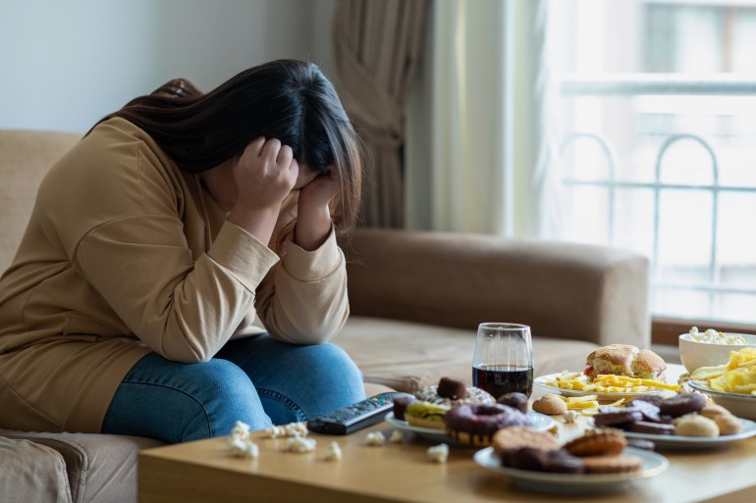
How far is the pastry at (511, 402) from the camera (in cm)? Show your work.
Opposite edges: (496, 399), (527, 411)
Actual size ≈ 4.3 cm
Size in pixels = √((527 - 496)² + (411 - 399)²) = 33 px
Focal length ≈ 1960 px
Distance = focal length · actual size / size in pixels = 1960 · 4.3 / 33 = 255.4 cm
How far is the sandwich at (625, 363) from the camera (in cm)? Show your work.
Opposite edges: (585, 362), (665, 363)
Actual size ≈ 11.7 cm
Size in pixels = √((665 - 585)² + (363 - 362)²) = 80 px
Distance = focal length · actual size / size in pixels = 1960 · 11.7 / 80 = 286.6 cm
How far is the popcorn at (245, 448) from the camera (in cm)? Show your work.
Opposite edges: (228, 445), (259, 451)
Actual size ≈ 3.9 cm
Size in pixels = √((259 - 228)² + (451 - 445)²) = 32 px
Distance = focal length · actual size / size in pixels = 1960 · 3.9 / 32 = 238.9 cm
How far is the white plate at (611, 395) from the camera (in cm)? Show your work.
Opposite edges: (533, 383), (663, 392)
Actual size ≈ 18.4 cm
Size in pixels = √((663 - 533)² + (392 - 383)²) = 130 px
Distance = focal length · actual size / size in pixels = 1960 · 18.4 / 130 = 277.4 cm
